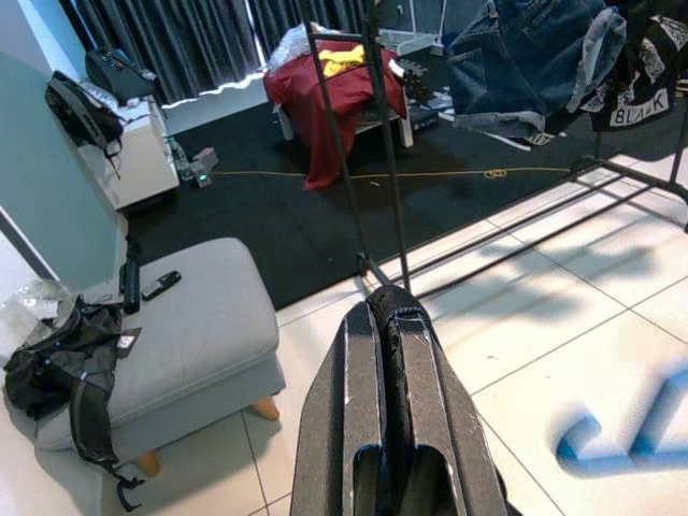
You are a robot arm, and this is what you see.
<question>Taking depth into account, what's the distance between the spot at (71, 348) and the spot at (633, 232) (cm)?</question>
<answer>About 164.0 cm apart.</answer>
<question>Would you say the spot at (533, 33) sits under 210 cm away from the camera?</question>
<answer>yes</answer>
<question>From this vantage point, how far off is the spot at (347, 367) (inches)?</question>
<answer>It's roughly 3.1 in from the lens.</answer>
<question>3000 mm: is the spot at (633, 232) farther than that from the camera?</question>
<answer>no</answer>
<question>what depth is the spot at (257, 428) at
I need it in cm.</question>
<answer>113.3 cm or so.</answer>
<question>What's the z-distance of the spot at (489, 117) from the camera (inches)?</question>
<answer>Depth: 42.3 in.</answer>
